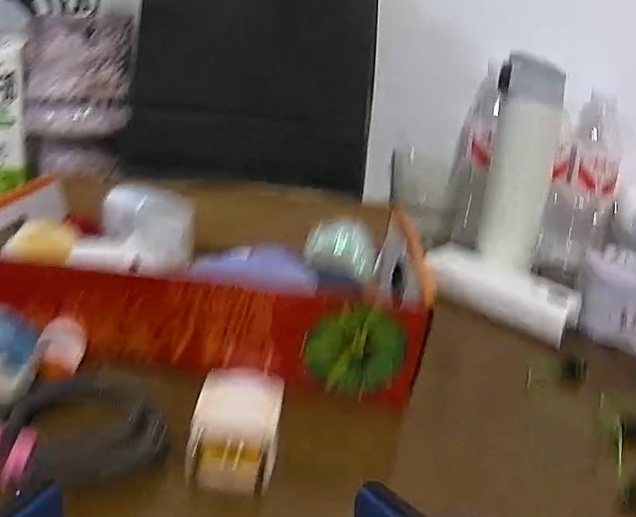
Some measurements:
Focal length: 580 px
Question: So how far away from us is the point at (83,321) in this picture in centimeters? Digits only.
Answer: 31.8

Question: So how far away from us is the point at (634,87) in this picture in centimeters? Digits only.
Answer: 60.2

Question: So how far away from us is the point at (67,126) in this picture in centimeters? Digits only.
Answer: 58.6

Question: So how far away from us is the point at (352,464) in this picture in centimeters? Digits only.
Answer: 28.1

Question: So how far away from us is the point at (301,295) in this picture in centimeters? Digits only.
Answer: 30.6

Question: So how far away from us is the point at (475,189) in this picture in centimeters? Digits only.
Answer: 61.0

